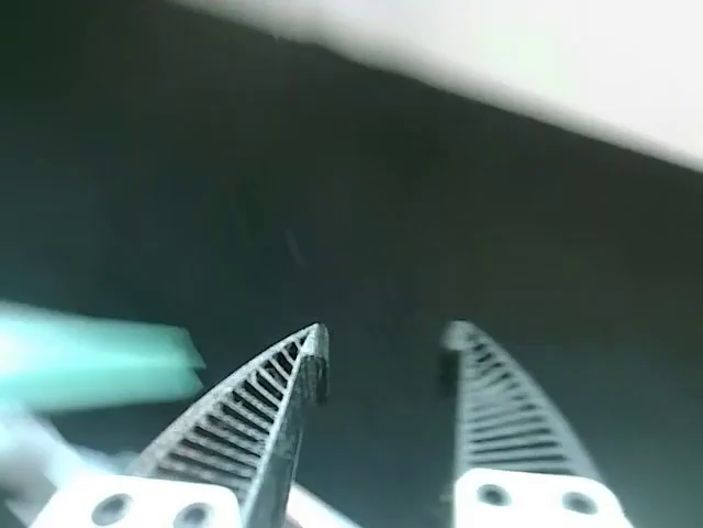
(1) What is the Euclidean distance between the surface at [111, 54] and the surface at [111, 68]?
1: 2.8 cm
2: 5.9 cm
3: 12.6 cm
Solution: 1
(2) Work out how far the surface at [453, 296] is from the camera's viewpoint.
1: 20.7 cm
2: 11.7 cm
3: 36.5 cm
4: 6.6 cm
Solution: 3
(3) What's the distance from my viewpoint to the surface at [400, 389]?
1: 15.1 cm
2: 31.9 cm
Solution: 2
(4) Report the depth value at the surface at [628, 387].
1: 31.7 cm
2: 18.5 cm
Solution: 1
(5) What's the depth of the surface at [667, 422] in this frame?
1: 30.6 cm
2: 15.0 cm
3: 126.2 cm
4: 62.1 cm
Solution: 1
(6) camera to the surface at [111, 68] distance pls
1: 58.5 cm
2: 20.4 cm
3: 34.5 cm
Solution: 1
(7) Say the depth of the surface at [111, 54].
1: 60.0 cm
2: 38.5 cm
Solution: 1
